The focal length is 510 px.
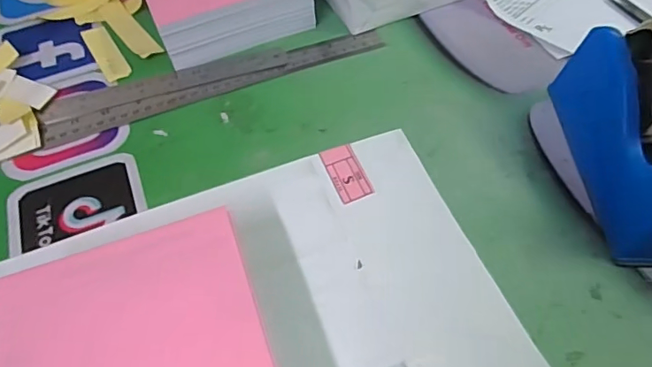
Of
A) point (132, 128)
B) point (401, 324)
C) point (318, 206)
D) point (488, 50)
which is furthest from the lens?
point (488, 50)

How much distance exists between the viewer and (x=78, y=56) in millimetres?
464

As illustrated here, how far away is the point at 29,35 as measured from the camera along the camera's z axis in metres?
0.47

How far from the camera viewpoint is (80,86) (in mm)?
440

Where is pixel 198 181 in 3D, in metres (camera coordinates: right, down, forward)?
(-0.097, -0.002, 0.389)

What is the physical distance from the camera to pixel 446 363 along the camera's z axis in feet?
1.03

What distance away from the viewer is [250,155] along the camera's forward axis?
40.3cm

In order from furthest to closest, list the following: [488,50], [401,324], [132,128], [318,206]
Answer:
[488,50] > [132,128] > [318,206] > [401,324]

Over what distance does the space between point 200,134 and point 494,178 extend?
0.23m

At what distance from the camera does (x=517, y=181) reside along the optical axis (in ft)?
1.26

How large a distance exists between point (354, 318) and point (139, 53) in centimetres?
30.3

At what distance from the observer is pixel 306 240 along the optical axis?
357 millimetres

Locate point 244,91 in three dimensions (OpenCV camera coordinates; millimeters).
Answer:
(-70, -79, 436)

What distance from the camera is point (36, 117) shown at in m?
0.41

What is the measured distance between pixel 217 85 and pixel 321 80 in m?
0.09

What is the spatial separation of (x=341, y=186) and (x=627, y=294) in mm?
200

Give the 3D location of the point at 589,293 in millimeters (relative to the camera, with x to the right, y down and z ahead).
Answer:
(170, 70, 340)

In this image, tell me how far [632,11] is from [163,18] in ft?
1.41

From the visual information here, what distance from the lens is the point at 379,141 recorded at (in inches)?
15.58

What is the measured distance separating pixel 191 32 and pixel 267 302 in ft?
0.78

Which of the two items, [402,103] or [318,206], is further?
[402,103]

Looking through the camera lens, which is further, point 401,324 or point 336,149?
point 336,149
